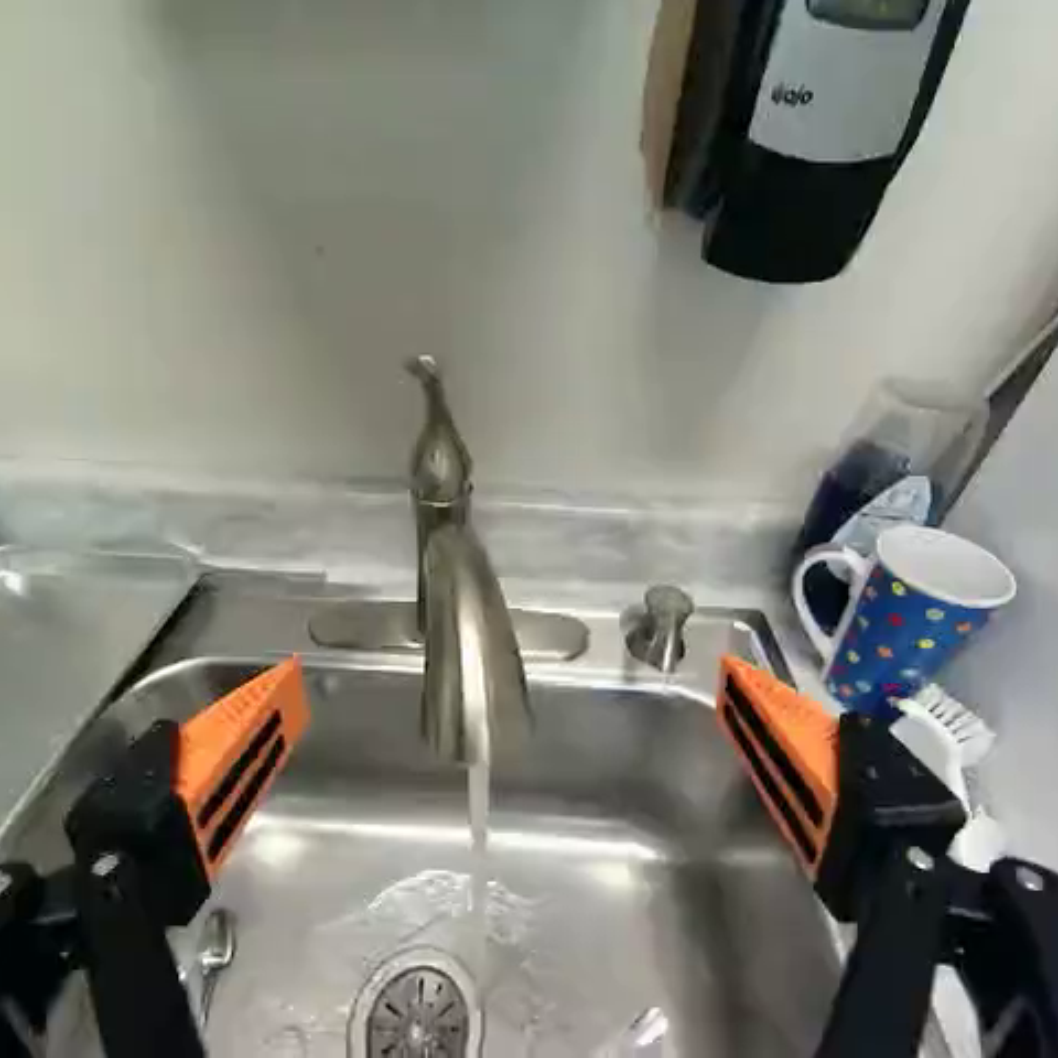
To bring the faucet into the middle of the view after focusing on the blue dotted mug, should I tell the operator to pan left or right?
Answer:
left
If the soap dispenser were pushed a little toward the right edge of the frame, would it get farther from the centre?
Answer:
yes
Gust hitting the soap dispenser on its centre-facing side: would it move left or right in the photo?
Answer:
right
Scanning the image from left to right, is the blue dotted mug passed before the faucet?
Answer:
no
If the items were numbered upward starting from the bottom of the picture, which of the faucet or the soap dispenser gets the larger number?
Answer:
the soap dispenser
